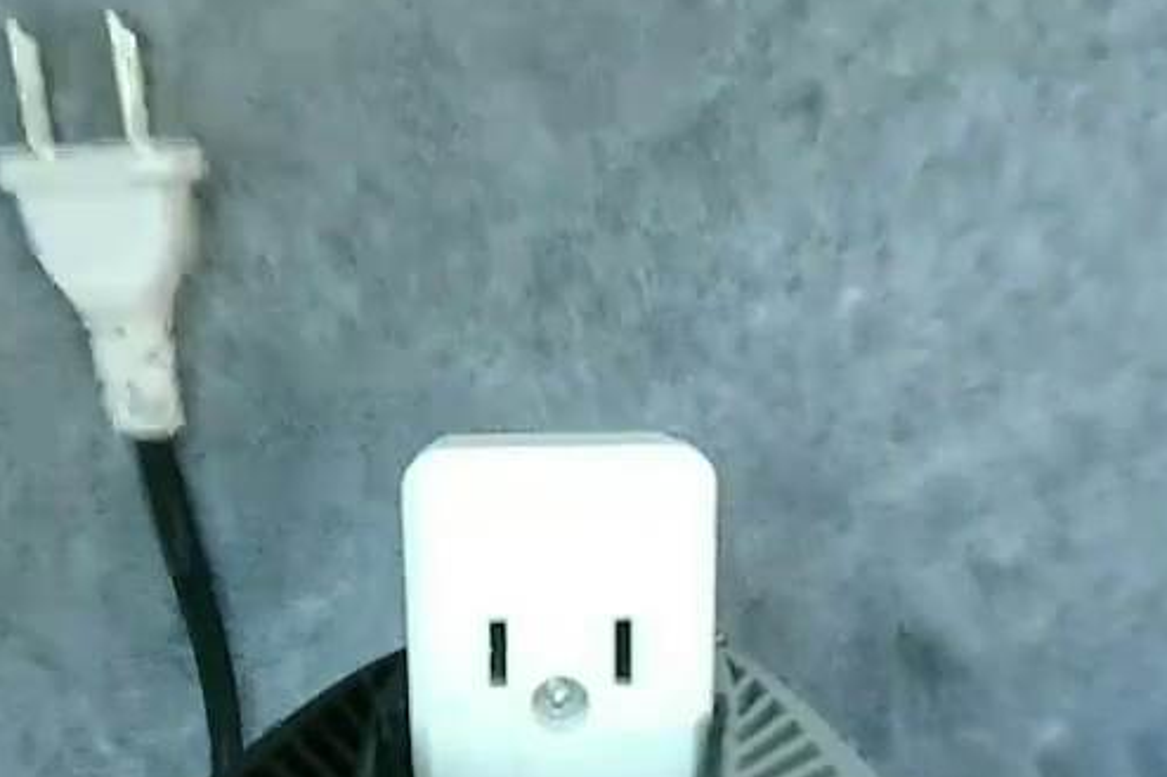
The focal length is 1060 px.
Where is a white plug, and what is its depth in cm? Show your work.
Pixel: (558, 551)
Endpoints: (412, 707), (709, 707)
Span in the image = 709 - 412 = 297 px
True span ≈ 3.2 cm
Depth = focal length · true span / span in the image = 1060 · 3.2 / 297 = 11.4 cm
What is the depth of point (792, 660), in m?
0.154
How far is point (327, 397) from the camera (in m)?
0.148
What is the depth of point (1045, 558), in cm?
14.6
